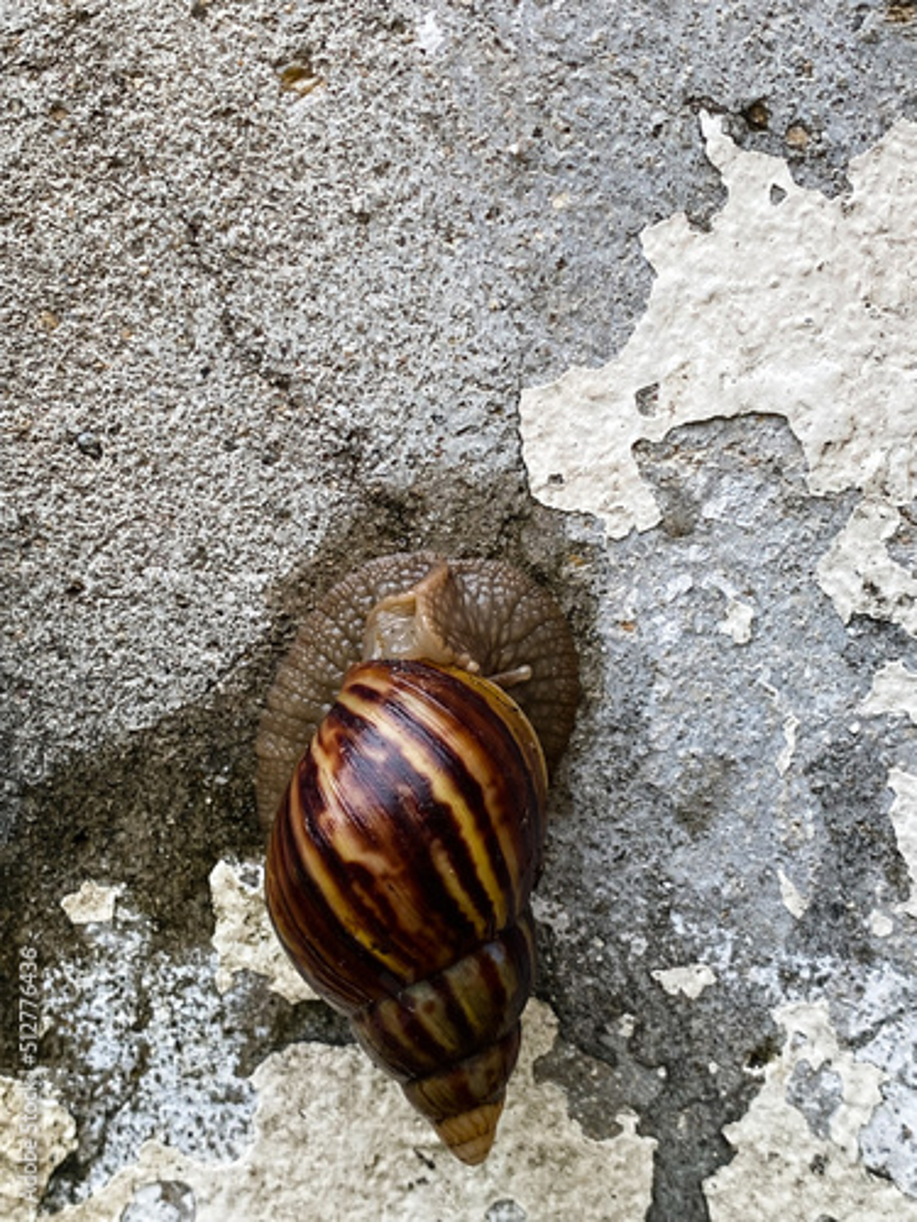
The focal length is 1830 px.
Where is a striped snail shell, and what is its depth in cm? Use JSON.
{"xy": [419, 817], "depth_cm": 25.0}
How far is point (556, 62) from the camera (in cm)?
27.6
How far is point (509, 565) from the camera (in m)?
0.281
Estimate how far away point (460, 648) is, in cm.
27.2
